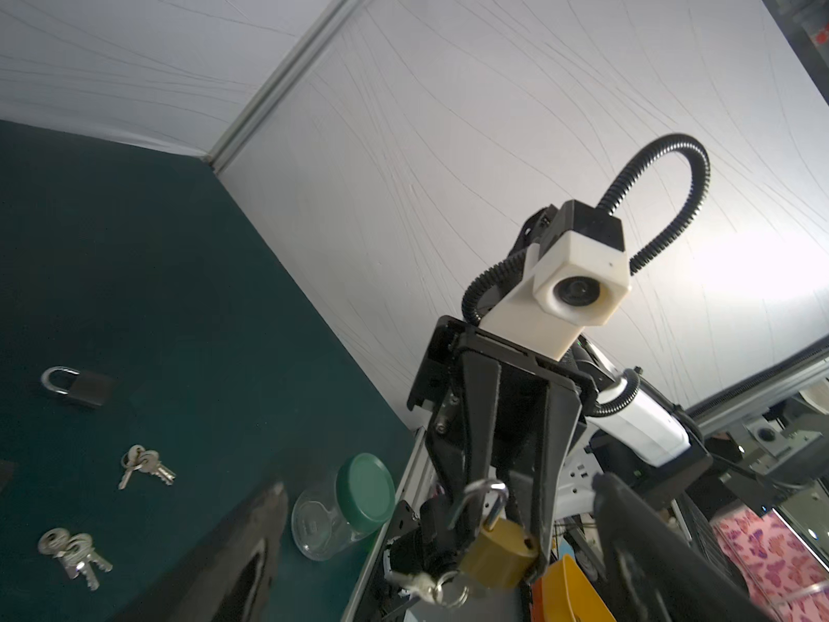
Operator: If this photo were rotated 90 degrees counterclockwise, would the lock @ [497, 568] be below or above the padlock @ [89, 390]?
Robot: Above.
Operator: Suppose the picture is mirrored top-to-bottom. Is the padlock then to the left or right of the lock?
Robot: Left.
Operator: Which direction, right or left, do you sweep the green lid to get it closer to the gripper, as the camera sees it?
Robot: Right.
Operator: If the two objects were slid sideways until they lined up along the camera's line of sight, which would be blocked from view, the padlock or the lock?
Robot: The padlock.
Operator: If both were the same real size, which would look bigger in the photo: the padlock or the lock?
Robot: The lock.
